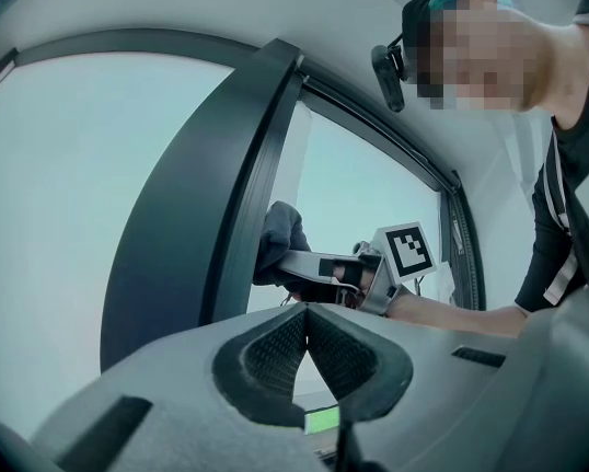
point (x=249, y=342) depth estimate - 6.5 cm.
point (x=221, y=130) depth (from camera) - 15.5 cm.
farther of point (x=204, y=157) and point (x=361, y=302) - Point (x=361, y=302).
